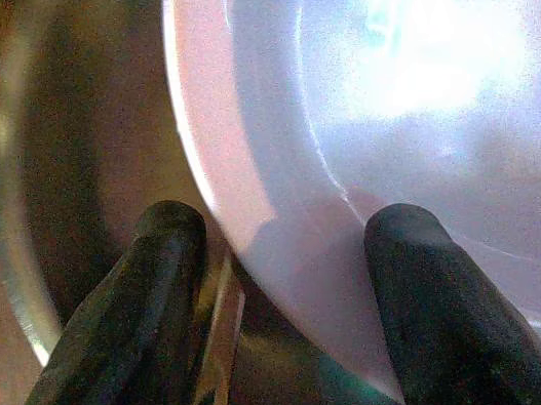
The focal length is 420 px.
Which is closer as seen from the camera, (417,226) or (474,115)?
(417,226)

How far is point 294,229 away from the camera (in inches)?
3.78

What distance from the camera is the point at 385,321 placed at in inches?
3.11

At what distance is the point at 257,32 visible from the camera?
3.98 inches

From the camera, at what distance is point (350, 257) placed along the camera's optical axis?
9.8cm

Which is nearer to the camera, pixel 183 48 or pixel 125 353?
pixel 125 353

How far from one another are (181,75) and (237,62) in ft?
0.054

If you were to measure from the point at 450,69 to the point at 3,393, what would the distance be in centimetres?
13.9

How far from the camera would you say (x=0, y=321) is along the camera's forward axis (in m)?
0.101

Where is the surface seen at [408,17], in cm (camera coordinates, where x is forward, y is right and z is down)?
(11.2, 3.7, -5.0)

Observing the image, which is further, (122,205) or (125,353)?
(122,205)

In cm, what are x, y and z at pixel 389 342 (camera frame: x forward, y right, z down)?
(7.8, 2.2, 2.6)

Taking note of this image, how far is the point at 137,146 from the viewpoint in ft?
0.427

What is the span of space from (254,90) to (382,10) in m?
0.044

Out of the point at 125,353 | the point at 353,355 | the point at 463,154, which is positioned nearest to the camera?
the point at 125,353

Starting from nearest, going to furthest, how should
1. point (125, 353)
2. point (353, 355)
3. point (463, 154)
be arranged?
point (125, 353), point (353, 355), point (463, 154)

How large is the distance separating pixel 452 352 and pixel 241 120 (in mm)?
63

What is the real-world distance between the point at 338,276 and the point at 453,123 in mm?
54

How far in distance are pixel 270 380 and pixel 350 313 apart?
3.2 centimetres

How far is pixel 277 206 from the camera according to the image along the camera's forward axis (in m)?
0.096

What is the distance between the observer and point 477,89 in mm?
112

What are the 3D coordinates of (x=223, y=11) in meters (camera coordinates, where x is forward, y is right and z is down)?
(0.094, -0.011, -0.043)

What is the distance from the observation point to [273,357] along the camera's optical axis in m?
0.105
